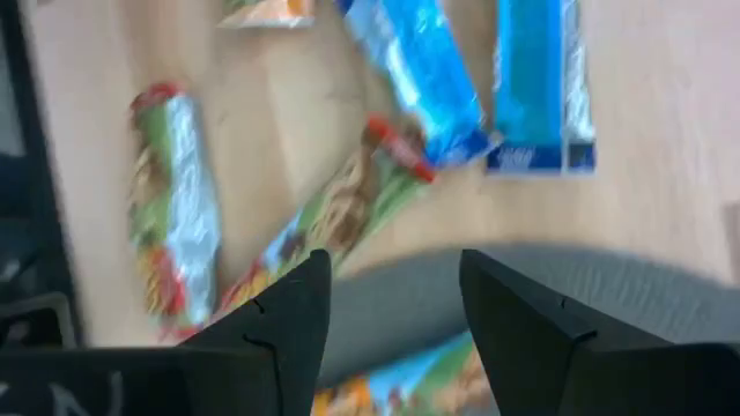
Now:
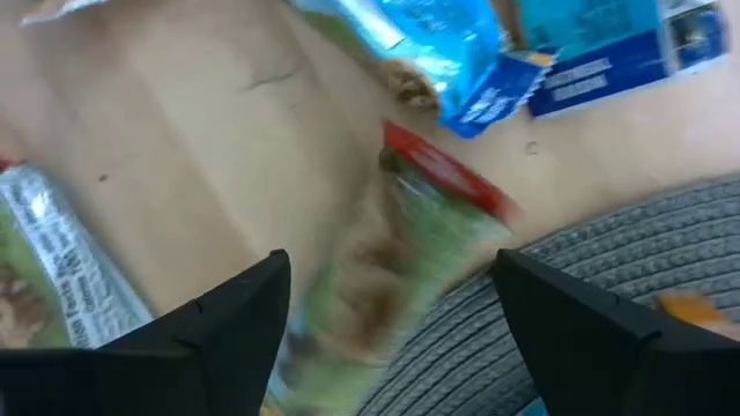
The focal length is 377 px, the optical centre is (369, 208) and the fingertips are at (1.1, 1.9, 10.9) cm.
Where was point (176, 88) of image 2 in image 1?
[285, 83]
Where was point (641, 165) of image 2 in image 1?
[545, 226]
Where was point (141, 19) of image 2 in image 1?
[281, 40]
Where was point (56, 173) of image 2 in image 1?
[200, 108]
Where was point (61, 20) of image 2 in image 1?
[238, 29]
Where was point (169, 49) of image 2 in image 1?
[289, 60]
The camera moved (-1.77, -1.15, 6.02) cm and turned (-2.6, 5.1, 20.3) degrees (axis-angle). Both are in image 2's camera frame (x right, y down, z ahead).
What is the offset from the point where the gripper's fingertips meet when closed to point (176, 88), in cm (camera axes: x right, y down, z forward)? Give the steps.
In image 1: (285, 83)
Lens distortion: small
Corrected for the turn = (285, 83) rotated by (2.6, -5.1, -20.3) degrees = (205, 105)
Parallax in x = 205 - 176 = 29 px
Pixels from centre = 205 - 369 = -164 px
Depth = (focal length × move right - pixels from centre × move ahead) / parallax = (377 × (-1.77) - (-164) × 6.02) / 29 = (-667.29 - (-987.28)) / 29 = 319.99 / 29 = 11.0 cm
Right of the camera = (x - centre x) × depth / focal length = (176 - 369) × 11.0 / 377 = -5.6 cm
Down from the camera = (y - centre y) × depth / focal length = (88 - 208) × 11.0 / 377 = -3.5 cm
Offset = (right, down, depth) - fingertips = (-5.6, -3.5, 11.0) - (1.1, 1.9, 10.9) = (-6.7, -5.4, 0.1) cm
Would the fingertips close on that exact spot? no
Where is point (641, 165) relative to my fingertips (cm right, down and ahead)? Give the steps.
In image 1: (545, 226)
Lens distortion: small
Corrected for the turn = (545, 226) rotated by (2.6, -5.1, -20.3) degrees = (499, 155)
Parallax in x = 499 - 641 = -142 px
Pixels from centre = 499 - 369 = 130 px
Depth = (focal length × move right - pixels from centre × move ahead) / parallax = (377 × (-1.77) - 130 × 6.02) / (-142) = (-667.29 - 782.6) / (-142) = -1449.89 / (-142) = 10.2 cm
Right of the camera = (x - centre x) × depth / focal length = (641 - 369) × 10.2 / 377 = 7.4 cm
Down from the camera = (y - centre y) × depth / focal length = (165 - 208) × 10.2 / 377 = -1.2 cm
Offset = (right, down, depth) - fingertips = (7.4, -1.2, 10.2) - (1.1, 1.9, 10.9) = (6.3, -3.1, -0.7) cm
Would the fingertips close on that exact spot? no
